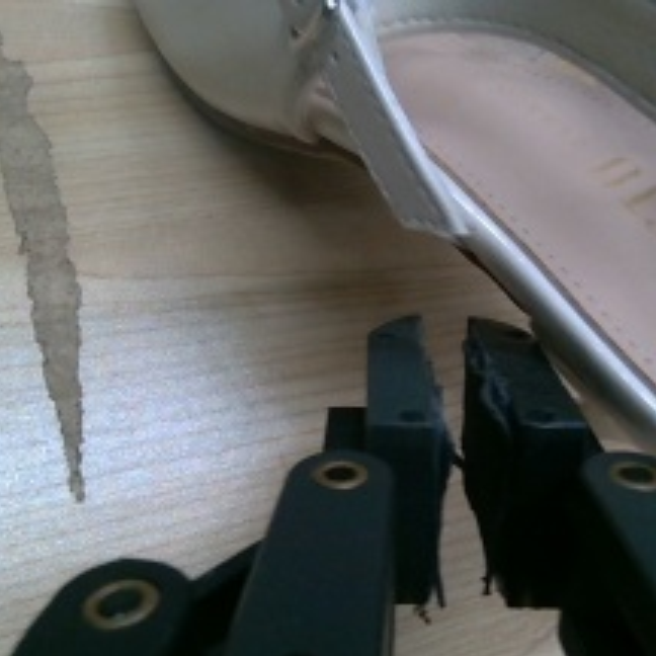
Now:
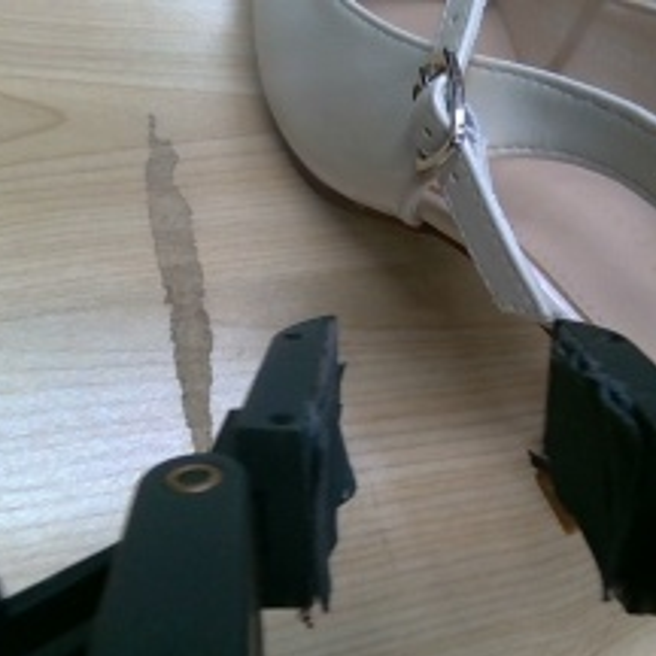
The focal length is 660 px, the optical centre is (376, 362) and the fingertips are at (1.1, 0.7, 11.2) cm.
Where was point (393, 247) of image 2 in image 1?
[298, 181]
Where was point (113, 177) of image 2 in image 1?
out of view
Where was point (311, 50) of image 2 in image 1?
out of view
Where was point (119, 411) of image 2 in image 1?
out of view
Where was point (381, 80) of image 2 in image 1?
out of view
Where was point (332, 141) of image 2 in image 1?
[206, 42]
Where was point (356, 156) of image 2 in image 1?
[233, 57]
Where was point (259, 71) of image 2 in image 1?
out of view
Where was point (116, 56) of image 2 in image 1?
out of view
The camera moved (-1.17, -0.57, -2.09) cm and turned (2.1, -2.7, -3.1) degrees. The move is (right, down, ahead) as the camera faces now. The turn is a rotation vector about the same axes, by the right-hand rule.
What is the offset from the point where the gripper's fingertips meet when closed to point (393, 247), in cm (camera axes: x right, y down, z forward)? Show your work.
Match in image 1: (298, 181)
Lens distortion: small
Without the rotation = (298, 181) rotated by (-2.1, 2.7, 3.1) degrees = (339, 204)
Disparity in x = 339 − 393 = -54 px
Pixels from centre = 339 − 376 = -37 px
Depth = (focal length × move right − pixels from centre × move ahead) ÷ disparity = (660 × (-1.17) − (-37) × (-2.09)) ÷ (-54) = (-772.2 − 77.33) ÷ (-54) = -849.53 ÷ (-54) = 15.7 cm
Right of the camera = (x − centre x) × depth ÷ focal length = (393 − 376) × 15.7 ÷ 660 = 0.4 cm
Down from the camera = (y − centre y) × depth ÷ focal length = (247 − 362) × 15.7 ÷ 660 = -2.7 cm
Offset = (right, down, depth) − fingertips = (0.4, -2.7, 15.7) − (1.1, 0.7, 11.2) = (-0.7, -3.4, 4.5) cm
Is that point where the fingertips would close? no
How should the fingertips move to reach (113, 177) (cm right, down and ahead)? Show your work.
Match in image 1: out of view, so can't triangulate
Depth ≈ 14.7 cm
Right of the camera = (x − centre x) × depth ÷ focal length = (113 − 376) × 14.7 ÷ 660 = -5.9 cm
Down from the camera = (y − centre y) × depth ÷ focal length = (177 − 362) × 14.7 ÷ 660 = -4.1 cm
Offset = (right, down, depth) − fingertips = (-5.9, -4.1, 14.7) − (1.1, 0.7, 11.2) = (-7.0, -4.8, 3.5) cm
Is that point where the fingertips would close? no
